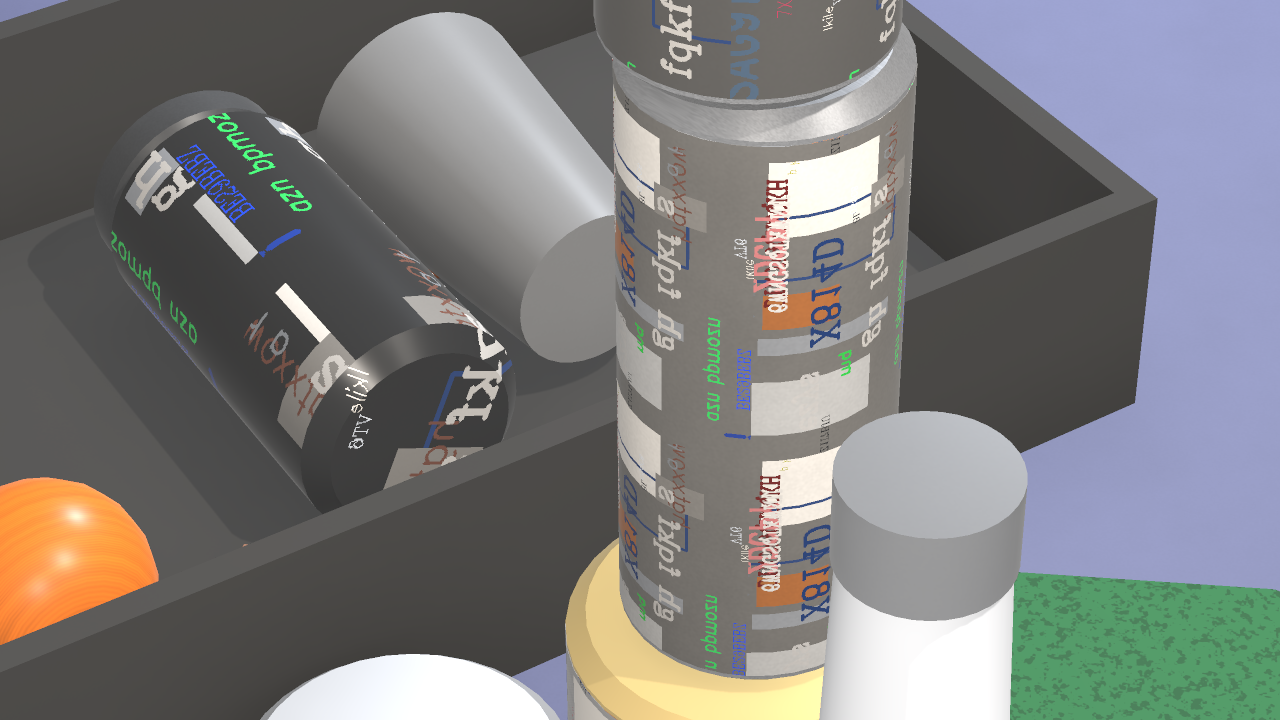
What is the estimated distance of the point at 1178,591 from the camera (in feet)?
2.919

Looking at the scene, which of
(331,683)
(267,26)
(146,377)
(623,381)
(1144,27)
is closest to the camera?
(623,381)

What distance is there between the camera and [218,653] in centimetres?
85.1

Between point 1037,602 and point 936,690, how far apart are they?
1.177 feet

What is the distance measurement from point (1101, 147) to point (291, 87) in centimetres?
26.3

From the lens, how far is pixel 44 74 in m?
1.041

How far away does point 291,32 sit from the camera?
3.560ft

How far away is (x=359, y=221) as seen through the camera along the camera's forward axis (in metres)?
0.966

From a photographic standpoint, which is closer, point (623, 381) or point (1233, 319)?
point (623, 381)

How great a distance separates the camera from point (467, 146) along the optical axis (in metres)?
0.993

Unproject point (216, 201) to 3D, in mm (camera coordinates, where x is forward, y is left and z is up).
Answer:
(972, 121, 45)

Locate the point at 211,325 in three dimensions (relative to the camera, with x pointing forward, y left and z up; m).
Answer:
(0.959, 0.121, 0.010)

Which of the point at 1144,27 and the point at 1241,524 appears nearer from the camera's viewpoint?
the point at 1241,524

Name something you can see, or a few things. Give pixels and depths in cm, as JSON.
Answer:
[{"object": "jar", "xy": [298, 300], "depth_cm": 93.8}]

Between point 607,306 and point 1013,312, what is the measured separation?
12.0 cm

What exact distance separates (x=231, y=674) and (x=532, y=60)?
1.127 ft

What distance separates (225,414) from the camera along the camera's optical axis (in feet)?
3.281

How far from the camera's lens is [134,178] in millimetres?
995
